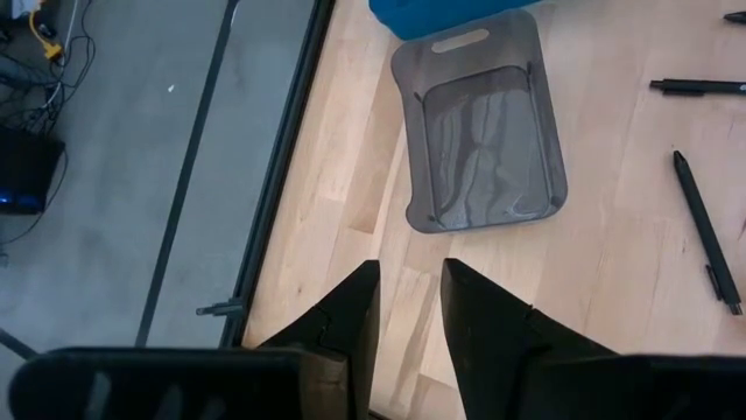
Expressed in the hand's own frame, the displacement to the black pen at 726,292 is 28.2 centimeters right, 11.3 centimeters down and 17.6 centimeters forward.
The Euclidean distance from the gripper fingertips to the grey bin at 483,141 is 34.1 centimeters.
